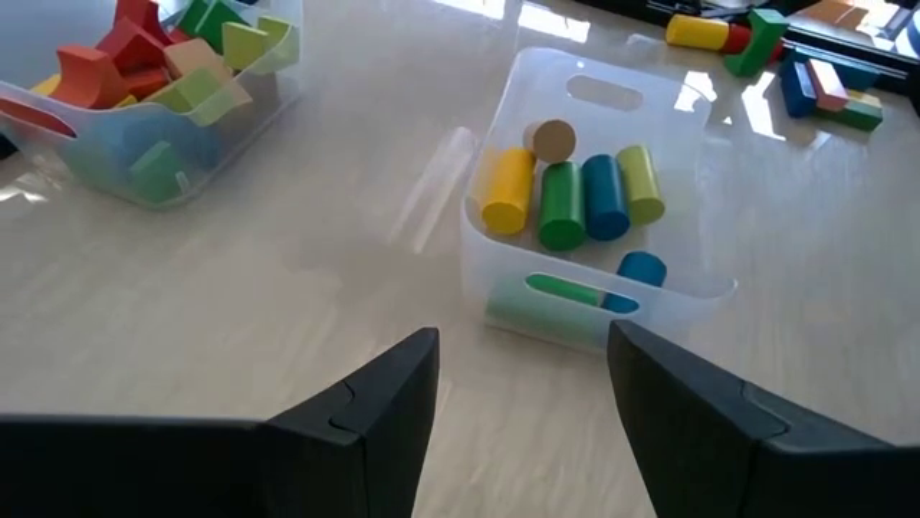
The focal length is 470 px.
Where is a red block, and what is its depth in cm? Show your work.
Position in the image: (132, 48)
Edge pixels: (111, 31), (152, 66)
Apparent size = √((152 − 111)² + (66 − 31)²) = 54 px
Real size ≈ 3.6 cm
Depth = focal length × real size ÷ apparent size = 470 × 3.6 ÷ 54 = 31.3 cm
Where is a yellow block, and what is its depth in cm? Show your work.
Position in the image: (697, 33)
Edge pixels: (668, 28), (728, 36)
Apparent size = √((728 − 668)² + (36 − 28)²) = 61 px
Real size ≈ 6.7 cm
Depth = focal length × real size ÷ apparent size = 470 × 6.7 ÷ 61 = 51.6 cm
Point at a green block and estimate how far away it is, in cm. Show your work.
Position in the image: (158, 171)
Edge pixels: (132, 192), (180, 162)
Apparent size = √((180 − 132)² + (192 − 162)²) = 57 px
Real size ≈ 3.4 cm
Depth = focal length × real size ÷ apparent size = 470 × 3.4 ÷ 57 = 28.0 cm
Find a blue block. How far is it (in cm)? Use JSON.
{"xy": [799, 95], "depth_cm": 46.8}
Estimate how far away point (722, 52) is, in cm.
54.1
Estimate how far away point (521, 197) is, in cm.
31.0
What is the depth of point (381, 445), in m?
0.06
